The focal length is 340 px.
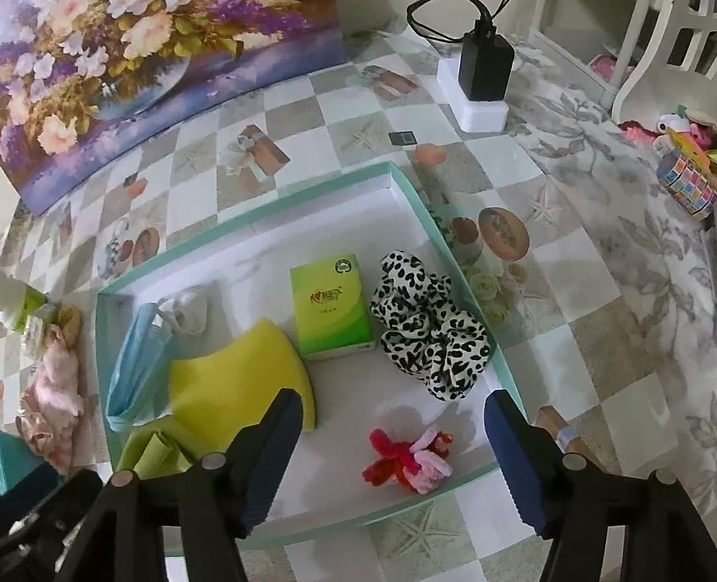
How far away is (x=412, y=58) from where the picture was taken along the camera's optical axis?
0.370 meters

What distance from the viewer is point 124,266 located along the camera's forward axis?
0.295 meters

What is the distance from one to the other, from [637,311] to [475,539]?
220 millimetres

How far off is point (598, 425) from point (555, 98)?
1.242 feet

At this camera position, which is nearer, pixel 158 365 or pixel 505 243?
pixel 158 365

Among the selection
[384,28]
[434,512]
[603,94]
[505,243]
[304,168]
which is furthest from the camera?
[384,28]

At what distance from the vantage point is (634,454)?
0.167 metres

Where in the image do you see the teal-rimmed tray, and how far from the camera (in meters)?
[395,224], 0.263 meters

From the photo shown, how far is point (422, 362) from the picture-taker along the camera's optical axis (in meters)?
0.199

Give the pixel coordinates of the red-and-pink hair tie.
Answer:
[408,458]

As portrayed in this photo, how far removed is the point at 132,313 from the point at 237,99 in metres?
0.298

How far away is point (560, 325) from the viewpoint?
217 millimetres

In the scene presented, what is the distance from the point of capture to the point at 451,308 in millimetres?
202

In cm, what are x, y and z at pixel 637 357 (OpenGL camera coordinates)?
(21.0, -4.9, -18.9)

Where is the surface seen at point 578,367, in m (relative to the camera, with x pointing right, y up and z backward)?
(0.158, -0.055, -0.203)

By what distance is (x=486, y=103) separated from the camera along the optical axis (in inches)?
11.10

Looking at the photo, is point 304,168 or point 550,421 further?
point 304,168

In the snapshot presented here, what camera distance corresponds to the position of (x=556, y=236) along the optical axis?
0.243 metres

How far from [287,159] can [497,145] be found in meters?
0.207

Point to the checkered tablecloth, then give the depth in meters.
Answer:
[576, 334], 0.212 meters
